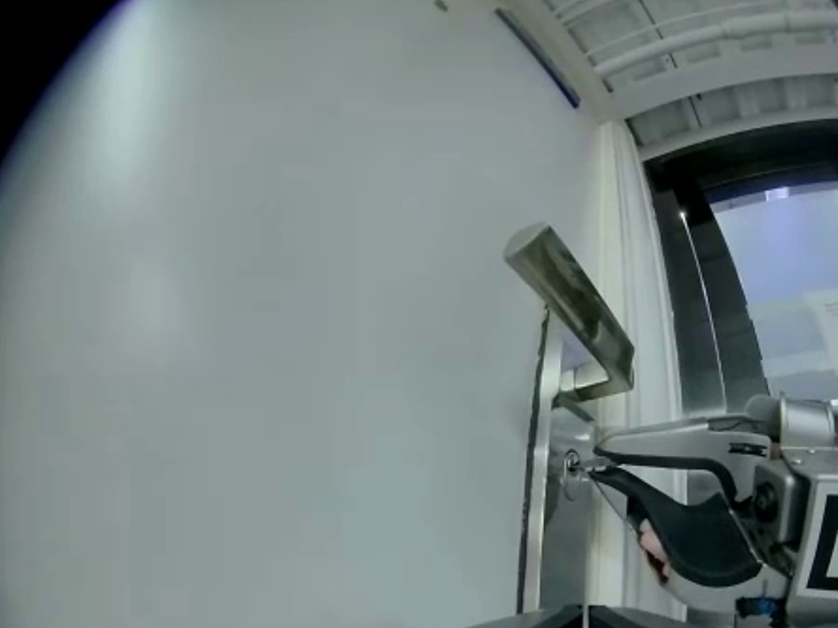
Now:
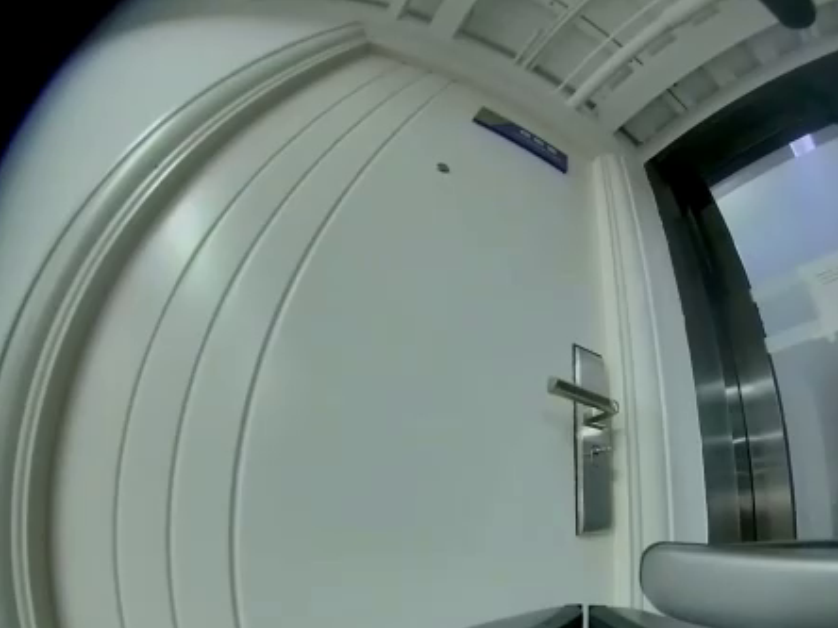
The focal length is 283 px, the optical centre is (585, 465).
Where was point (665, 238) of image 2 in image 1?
[657, 233]
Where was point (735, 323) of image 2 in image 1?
[723, 344]
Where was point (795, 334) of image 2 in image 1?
[798, 362]
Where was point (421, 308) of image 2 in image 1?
out of view
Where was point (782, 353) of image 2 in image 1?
[781, 379]
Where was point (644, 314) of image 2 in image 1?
[651, 278]
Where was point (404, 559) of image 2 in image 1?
out of view
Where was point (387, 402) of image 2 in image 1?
out of view
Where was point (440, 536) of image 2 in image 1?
out of view
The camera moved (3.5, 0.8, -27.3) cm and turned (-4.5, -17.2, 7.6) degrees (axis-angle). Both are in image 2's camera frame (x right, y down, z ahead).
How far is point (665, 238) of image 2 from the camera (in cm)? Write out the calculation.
Match in image 1: (657, 233)
Lens distortion: too large to triangulate
Estimated depth ≈ 87.6 cm
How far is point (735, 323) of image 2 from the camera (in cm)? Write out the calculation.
Match in image 1: (723, 344)
Lens distortion: too large to triangulate
Estimated depth ≈ 80.2 cm
